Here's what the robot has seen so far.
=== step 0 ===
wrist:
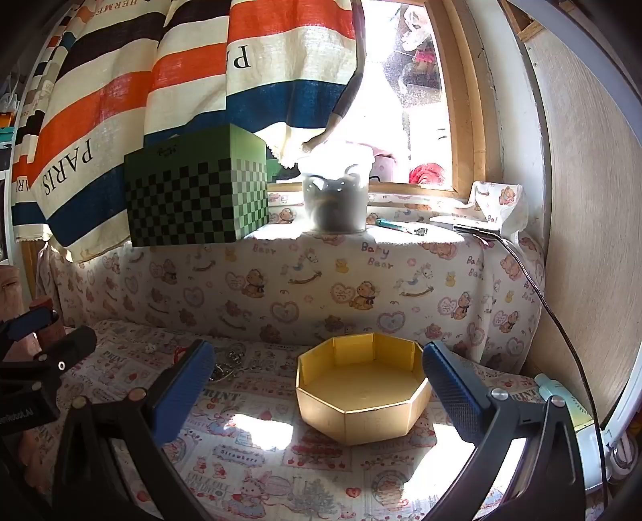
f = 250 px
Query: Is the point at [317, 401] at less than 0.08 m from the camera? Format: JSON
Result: {"result": false}
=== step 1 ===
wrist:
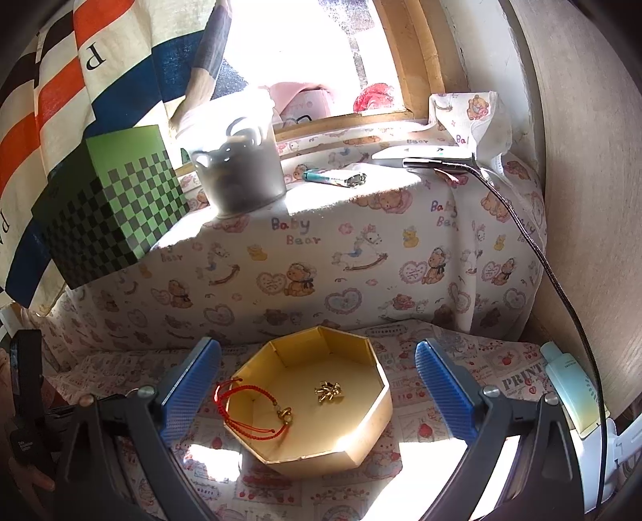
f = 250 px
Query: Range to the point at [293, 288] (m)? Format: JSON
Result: {"result_m": 0.230}
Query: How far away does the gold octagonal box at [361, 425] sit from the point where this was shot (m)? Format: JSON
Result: {"result_m": 0.120}
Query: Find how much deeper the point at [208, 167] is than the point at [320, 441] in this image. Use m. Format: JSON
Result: {"result_m": 0.029}
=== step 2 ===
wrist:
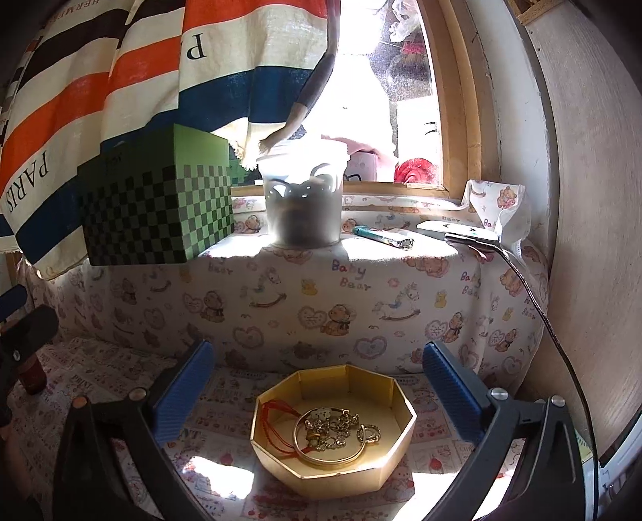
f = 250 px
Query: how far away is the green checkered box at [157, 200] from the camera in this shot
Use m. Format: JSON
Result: {"result_m": 0.185}
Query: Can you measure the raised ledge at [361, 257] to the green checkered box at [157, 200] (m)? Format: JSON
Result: {"result_m": 0.198}
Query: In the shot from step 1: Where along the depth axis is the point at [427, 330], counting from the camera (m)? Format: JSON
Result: {"result_m": 0.224}
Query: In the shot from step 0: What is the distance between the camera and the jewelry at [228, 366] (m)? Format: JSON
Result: {"result_m": 0.262}
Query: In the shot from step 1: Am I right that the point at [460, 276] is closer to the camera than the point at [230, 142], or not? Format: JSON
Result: {"result": false}
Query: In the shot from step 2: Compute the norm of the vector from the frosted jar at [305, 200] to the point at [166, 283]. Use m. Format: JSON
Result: {"result_m": 0.177}
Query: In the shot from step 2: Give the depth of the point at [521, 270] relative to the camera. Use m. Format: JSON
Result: {"result_m": 0.203}
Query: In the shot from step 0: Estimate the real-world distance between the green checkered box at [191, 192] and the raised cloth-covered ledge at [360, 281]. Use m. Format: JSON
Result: {"result_m": 0.218}
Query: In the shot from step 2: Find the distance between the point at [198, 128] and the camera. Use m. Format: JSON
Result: {"result_m": 0.221}
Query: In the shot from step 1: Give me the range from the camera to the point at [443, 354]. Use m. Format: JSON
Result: {"result_m": 0.087}
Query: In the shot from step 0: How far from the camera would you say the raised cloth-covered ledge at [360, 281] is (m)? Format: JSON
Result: {"result_m": 0.279}
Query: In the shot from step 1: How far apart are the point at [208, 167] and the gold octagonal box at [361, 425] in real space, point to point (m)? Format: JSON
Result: {"result_m": 0.221}
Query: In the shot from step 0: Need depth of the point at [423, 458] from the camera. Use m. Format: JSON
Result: {"result_m": 0.136}
